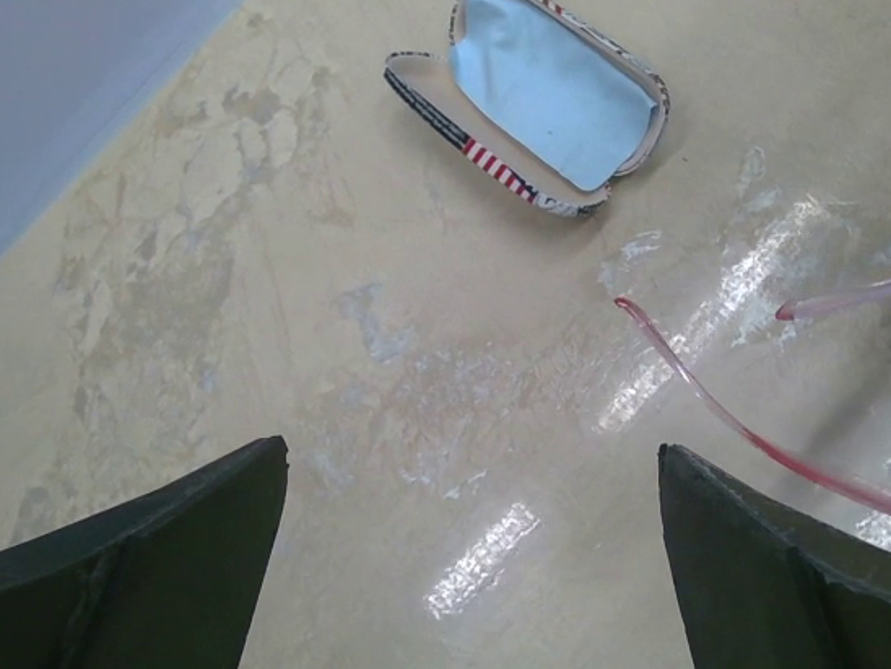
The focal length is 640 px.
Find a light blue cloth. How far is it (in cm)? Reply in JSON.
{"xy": [535, 78], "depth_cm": 38.2}
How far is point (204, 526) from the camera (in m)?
0.105
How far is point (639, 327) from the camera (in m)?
0.354
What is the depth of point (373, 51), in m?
0.435
